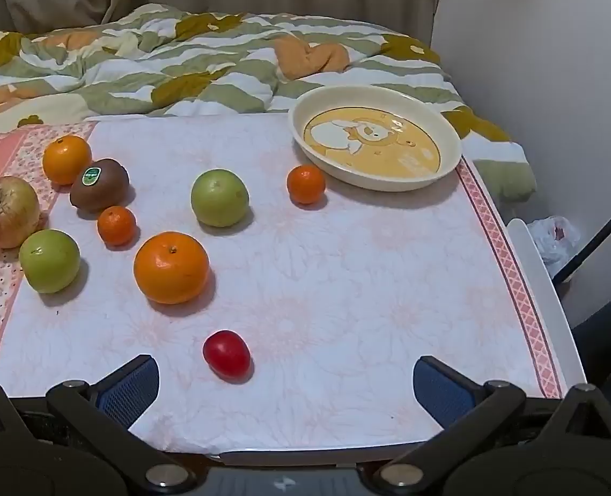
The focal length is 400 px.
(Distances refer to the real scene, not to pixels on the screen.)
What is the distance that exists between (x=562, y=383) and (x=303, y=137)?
364mm

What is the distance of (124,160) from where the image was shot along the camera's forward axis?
1.372 ft

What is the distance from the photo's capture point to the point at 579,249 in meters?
0.729

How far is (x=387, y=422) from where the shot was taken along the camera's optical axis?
0.259 m

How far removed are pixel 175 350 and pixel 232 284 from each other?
73 millimetres

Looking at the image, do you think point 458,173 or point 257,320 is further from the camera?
point 458,173

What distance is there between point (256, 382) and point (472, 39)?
1235 mm

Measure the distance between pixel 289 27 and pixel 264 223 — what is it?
1.048 m

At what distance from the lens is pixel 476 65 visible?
1.082 metres

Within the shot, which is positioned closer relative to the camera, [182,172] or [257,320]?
[257,320]

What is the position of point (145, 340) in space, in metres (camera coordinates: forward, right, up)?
(0.282, -0.122, -0.070)

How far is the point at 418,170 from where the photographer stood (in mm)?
435

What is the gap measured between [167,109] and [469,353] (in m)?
0.789

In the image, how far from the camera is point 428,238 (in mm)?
376

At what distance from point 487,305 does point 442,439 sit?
0.977 feet

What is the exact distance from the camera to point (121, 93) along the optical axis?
833mm

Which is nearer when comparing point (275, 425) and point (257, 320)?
point (275, 425)

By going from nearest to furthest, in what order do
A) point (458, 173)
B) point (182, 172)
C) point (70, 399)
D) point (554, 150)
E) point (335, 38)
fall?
point (70, 399) < point (182, 172) < point (458, 173) < point (554, 150) < point (335, 38)

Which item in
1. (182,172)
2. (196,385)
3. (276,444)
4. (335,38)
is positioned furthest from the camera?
(335,38)

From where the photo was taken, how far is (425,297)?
332 mm

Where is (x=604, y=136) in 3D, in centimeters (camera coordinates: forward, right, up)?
(63.0, 61.6, 23.6)

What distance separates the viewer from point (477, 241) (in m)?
0.378

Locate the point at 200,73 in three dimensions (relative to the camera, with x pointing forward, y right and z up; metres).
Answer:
(0.916, -0.256, 0.440)
